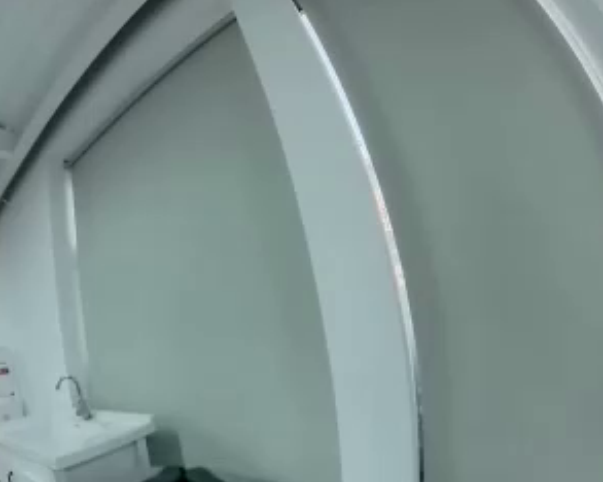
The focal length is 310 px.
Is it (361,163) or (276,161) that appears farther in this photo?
(276,161)

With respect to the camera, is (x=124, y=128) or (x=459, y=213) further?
(x=124, y=128)

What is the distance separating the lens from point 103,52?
154.0cm

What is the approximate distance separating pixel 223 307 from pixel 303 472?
0.72 metres

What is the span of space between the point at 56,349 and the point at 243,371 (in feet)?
4.61

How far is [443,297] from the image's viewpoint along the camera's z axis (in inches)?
38.14

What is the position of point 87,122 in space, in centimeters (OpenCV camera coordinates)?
(-133.7, -88.0, 174.4)

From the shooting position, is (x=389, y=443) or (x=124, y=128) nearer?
(x=389, y=443)

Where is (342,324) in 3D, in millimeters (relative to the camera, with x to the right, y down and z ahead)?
(124, 231, 902)

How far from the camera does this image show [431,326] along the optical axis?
964 millimetres

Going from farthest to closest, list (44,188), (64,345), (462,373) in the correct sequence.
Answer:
(44,188)
(64,345)
(462,373)

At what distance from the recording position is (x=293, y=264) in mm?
1151

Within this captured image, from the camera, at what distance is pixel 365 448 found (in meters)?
0.80

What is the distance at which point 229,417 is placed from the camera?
1.13m

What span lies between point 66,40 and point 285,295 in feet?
6.26

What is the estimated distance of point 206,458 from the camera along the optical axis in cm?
113.1

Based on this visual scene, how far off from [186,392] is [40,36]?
2162 mm

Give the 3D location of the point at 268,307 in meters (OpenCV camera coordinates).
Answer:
(-0.115, 0.247, 1.157)

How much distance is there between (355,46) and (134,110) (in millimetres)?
1260

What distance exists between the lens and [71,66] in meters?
1.41

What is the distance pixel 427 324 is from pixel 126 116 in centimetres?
189.4

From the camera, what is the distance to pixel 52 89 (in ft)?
4.82

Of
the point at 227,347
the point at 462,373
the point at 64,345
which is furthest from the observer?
the point at 64,345
